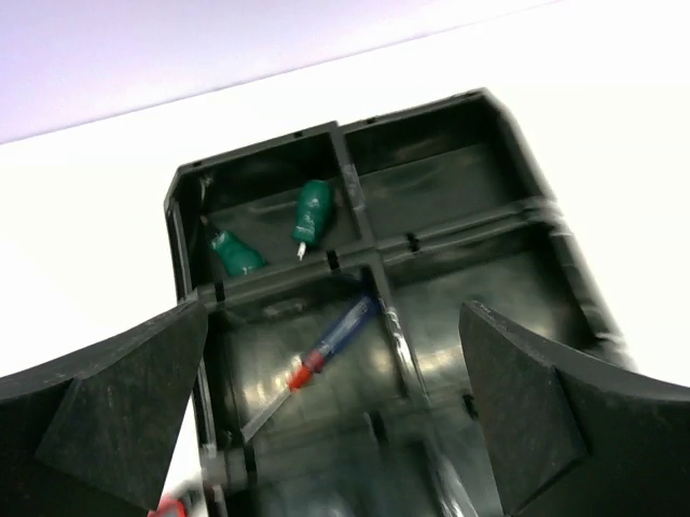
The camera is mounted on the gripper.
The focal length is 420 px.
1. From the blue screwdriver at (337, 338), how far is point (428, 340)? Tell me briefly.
roughly 7.9 centimeters
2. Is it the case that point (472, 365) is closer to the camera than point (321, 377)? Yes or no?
yes
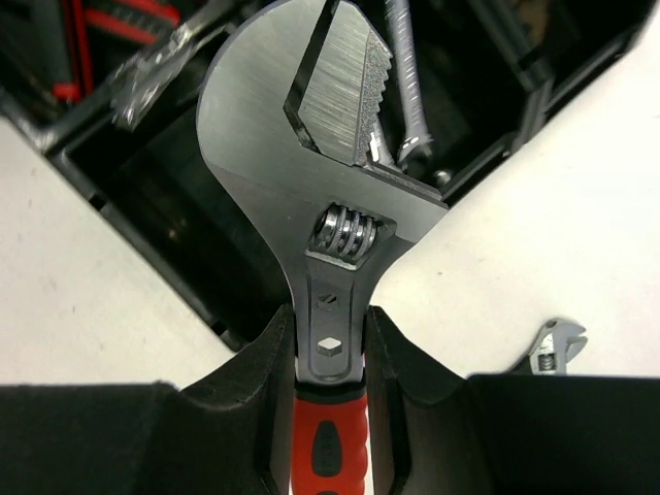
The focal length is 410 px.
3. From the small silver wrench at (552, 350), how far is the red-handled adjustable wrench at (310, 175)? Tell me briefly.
roughly 33.5 centimeters
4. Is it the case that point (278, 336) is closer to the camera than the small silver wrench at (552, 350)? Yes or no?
yes
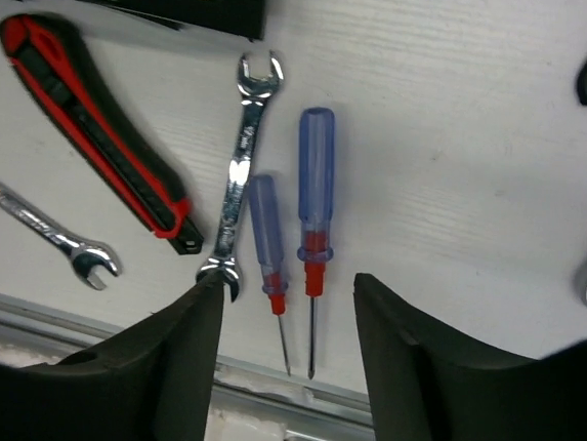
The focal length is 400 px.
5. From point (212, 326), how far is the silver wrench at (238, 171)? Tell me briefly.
roughly 11.3 centimeters
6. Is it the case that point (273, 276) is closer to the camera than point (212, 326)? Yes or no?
no
